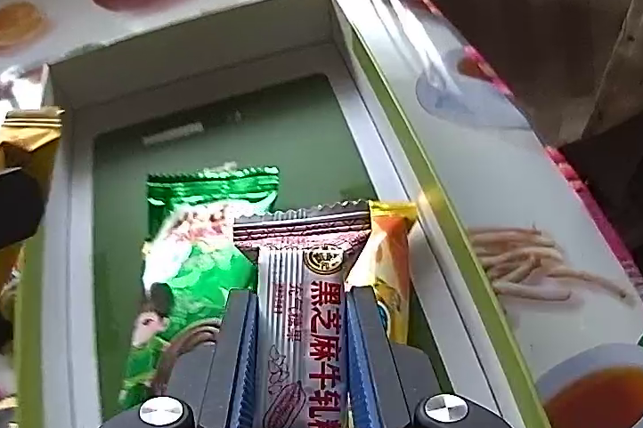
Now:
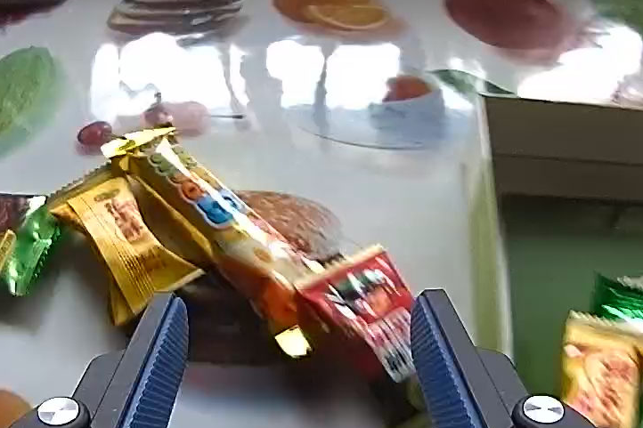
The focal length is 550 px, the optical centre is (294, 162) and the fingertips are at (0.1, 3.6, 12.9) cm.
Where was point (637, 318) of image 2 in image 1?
[197, 204]
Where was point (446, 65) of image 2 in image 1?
[77, 46]
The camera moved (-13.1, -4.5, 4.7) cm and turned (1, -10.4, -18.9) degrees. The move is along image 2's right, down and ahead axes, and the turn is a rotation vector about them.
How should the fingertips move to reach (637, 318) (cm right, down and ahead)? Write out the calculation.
Match in image 1: (197, 204)
Lens distortion: too large to triangulate
Depth by eye: about 16.8 cm
Right of the camera: about 12.6 cm
Down from the camera: about 5.8 cm
From the fingertips = (right, down, depth) - fingertips = (12.6, 5.8, 16.8) - (0.1, 3.6, 12.9) = (12.5, 2.2, 3.9) cm
Between the fingers? no
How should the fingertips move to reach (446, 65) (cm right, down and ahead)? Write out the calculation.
Match in image 1: (77, 46)
Lens distortion: too large to triangulate
Depth by eye: about 29.8 cm
Right of the camera: about 8.6 cm
Down from the camera: about -5.5 cm
From the fingertips = (right, down, depth) - fingertips = (8.6, -5.5, 29.8) - (0.1, 3.6, 12.9) = (8.5, -9.1, 16.9) cm
Between the fingers? no
